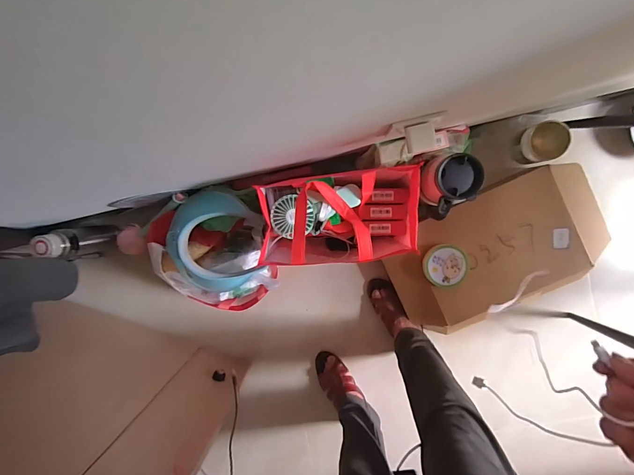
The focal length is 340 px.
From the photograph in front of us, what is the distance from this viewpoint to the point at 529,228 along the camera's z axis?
79.8 centimetres

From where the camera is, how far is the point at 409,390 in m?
0.704

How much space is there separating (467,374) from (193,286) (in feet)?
2.690

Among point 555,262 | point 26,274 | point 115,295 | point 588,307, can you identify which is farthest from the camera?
point 115,295

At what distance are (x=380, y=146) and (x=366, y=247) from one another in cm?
21.7

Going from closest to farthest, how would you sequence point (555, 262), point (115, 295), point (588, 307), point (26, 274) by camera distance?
point (26, 274) < point (555, 262) < point (588, 307) < point (115, 295)

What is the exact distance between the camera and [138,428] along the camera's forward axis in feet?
2.006

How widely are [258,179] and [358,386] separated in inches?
23.24

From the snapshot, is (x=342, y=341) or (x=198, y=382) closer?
(x=198, y=382)

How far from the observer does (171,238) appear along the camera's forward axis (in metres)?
0.760

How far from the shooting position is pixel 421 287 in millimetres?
833

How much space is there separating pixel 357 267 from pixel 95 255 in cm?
69.4

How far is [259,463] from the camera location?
0.878 metres

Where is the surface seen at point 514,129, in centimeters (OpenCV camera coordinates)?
(45.9, -25.3, 80.5)

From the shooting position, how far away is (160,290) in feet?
3.652

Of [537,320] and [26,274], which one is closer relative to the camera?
[26,274]

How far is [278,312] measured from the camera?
3.120ft

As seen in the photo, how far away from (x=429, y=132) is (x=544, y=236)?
46.1 cm

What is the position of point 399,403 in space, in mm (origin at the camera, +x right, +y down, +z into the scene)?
(202, 408, 857)

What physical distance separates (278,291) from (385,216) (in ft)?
1.222

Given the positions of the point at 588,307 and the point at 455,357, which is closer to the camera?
the point at 588,307

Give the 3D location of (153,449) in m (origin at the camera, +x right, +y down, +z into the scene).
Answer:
(-0.286, 0.372, 0.605)

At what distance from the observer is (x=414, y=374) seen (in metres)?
0.731
